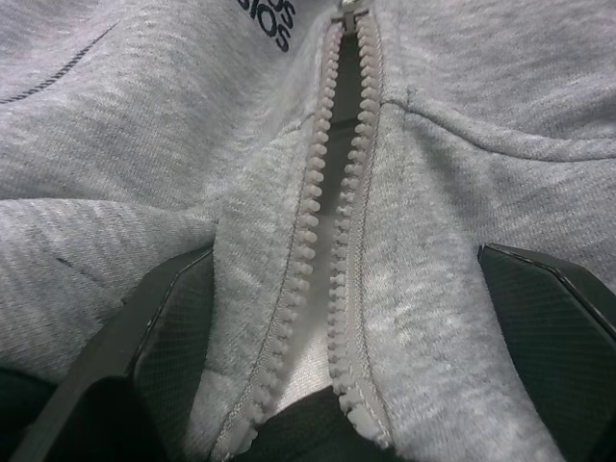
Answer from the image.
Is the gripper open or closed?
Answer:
Open
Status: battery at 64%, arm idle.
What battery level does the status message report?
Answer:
64%
depth of the spot at (442, 99)
Answer:
10.2 cm
What's the depth of the spot at (276, 204) in this frame?
Answer:
8.8 cm
The spot at (280, 374) — depth?
Answer:
7.9 cm
From this vantage point, how far off is the zipper at (355, 156)?
Answer:
9.2 cm
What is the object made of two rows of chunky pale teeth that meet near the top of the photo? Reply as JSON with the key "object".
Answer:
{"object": "zipper"}
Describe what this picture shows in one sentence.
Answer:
A grey garment with a partly separated zipper and some dark lettering lies in front of the camera, with a dark gripper finger at each side.
